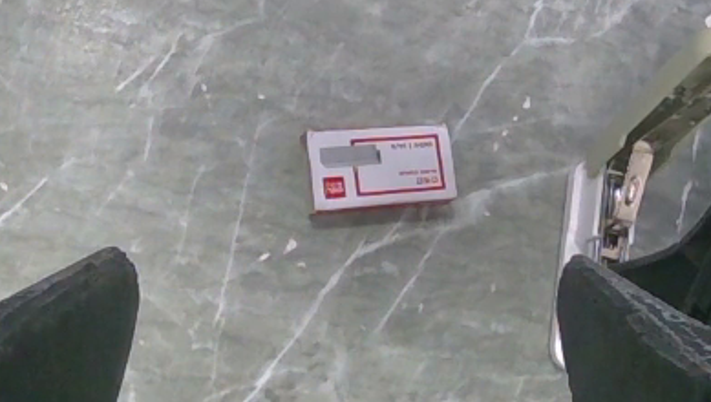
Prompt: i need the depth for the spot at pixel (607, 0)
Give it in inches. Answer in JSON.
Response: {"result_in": 17.0}

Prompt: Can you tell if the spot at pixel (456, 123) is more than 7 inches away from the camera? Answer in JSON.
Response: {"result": true}

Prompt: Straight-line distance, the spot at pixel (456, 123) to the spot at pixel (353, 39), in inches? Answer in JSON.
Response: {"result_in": 2.6}

